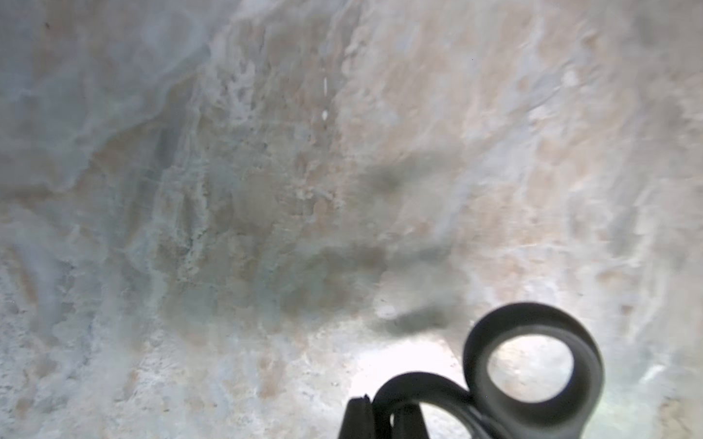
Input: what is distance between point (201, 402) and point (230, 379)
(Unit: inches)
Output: around 0.6 in
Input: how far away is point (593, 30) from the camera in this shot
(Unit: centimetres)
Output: around 10.6 cm
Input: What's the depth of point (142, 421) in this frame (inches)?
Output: around 5.2 in
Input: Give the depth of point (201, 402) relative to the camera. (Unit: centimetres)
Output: around 13.0 cm
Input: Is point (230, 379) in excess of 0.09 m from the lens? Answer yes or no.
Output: yes
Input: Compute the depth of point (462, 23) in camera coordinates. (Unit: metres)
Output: around 0.106 m
